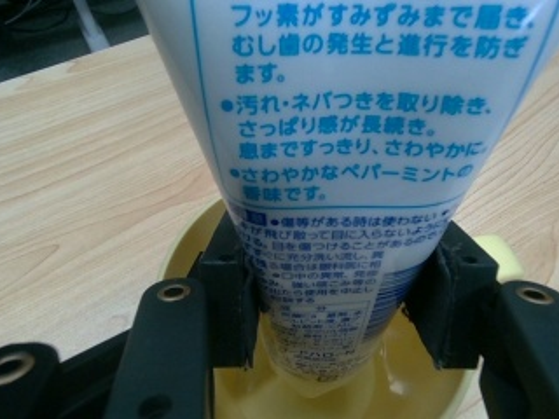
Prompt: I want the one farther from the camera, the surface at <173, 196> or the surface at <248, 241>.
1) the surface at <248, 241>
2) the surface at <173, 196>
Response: 2) the surface at <173, 196>

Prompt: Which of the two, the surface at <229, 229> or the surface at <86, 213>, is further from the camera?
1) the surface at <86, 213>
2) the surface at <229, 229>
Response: 1) the surface at <86, 213>

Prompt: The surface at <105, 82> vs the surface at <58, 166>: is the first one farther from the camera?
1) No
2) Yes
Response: 2) Yes

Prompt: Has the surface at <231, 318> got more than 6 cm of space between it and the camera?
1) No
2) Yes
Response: 2) Yes

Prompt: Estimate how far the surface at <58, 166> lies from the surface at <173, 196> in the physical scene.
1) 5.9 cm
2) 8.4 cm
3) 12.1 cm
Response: 2) 8.4 cm

